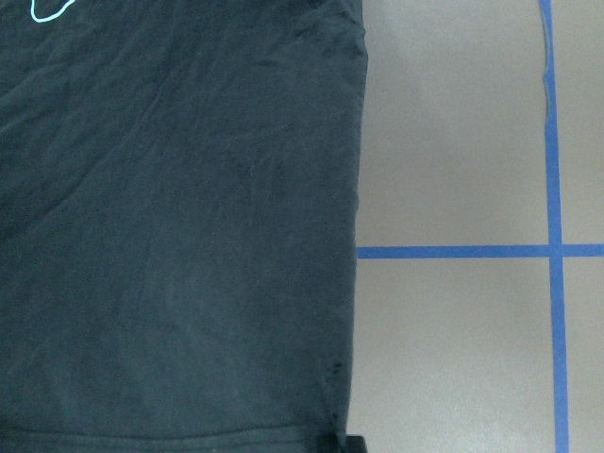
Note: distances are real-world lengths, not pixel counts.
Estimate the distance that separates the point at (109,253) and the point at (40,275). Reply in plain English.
The distance separating the point at (109,253) and the point at (40,275) is roughly 54 mm.

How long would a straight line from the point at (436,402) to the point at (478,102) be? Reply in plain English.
The straight-line distance between the point at (436,402) and the point at (478,102) is 247 mm.

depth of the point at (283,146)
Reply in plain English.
The scene depth at the point at (283,146) is 341 mm.

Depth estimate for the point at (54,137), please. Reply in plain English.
In camera coordinates, the point at (54,137) has a depth of 354 mm.

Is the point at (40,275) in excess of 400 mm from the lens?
no

